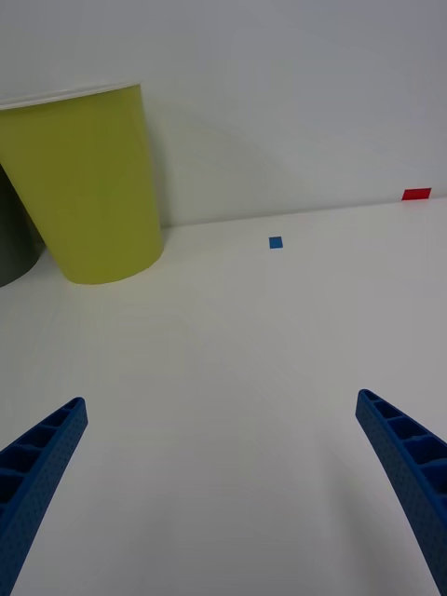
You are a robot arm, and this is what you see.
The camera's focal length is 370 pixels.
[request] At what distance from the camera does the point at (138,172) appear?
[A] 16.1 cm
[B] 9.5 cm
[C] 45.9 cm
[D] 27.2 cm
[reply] [C]
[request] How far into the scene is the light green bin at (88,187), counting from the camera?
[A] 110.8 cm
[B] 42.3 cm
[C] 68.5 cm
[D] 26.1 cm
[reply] [B]
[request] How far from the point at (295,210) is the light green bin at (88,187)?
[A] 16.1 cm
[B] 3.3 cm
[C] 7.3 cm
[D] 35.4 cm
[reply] [D]
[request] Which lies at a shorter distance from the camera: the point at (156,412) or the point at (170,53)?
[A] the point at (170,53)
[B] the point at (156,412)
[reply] [B]
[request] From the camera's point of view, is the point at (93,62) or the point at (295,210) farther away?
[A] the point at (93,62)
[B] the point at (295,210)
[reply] [B]
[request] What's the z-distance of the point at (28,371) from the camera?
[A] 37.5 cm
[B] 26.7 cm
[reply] [A]
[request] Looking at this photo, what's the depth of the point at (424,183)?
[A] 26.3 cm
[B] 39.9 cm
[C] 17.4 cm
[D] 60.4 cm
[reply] [D]
